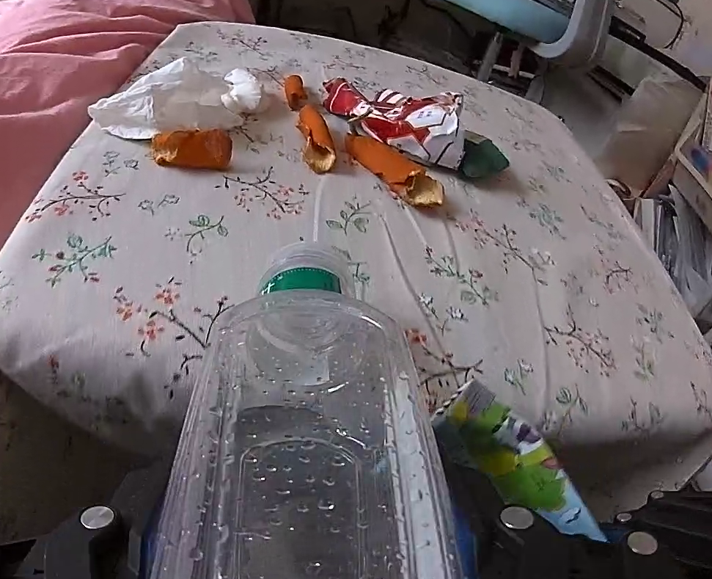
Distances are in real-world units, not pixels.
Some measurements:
Please determine how far apart the spot at 215,230 and the spot at 559,263 are.
9.1 inches

Given the spot at 262,20 and the spot at 63,453, return the one closer to the camera.
the spot at 63,453

how far away is the spot at 576,14 from the camera in this shot
25.6 inches

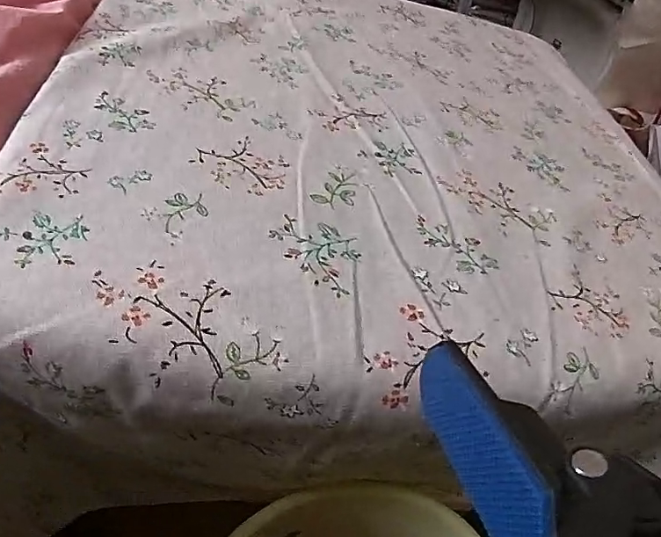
Please determine how far apart the spot at 265,195 and the spot at 491,442 are.
8.4 inches

Given the spot at 318,346 and the spot at 265,195, return the one closer to the camera.
the spot at 318,346

how far away is the spot at 533,62 from the camera in this shot
20.9 inches

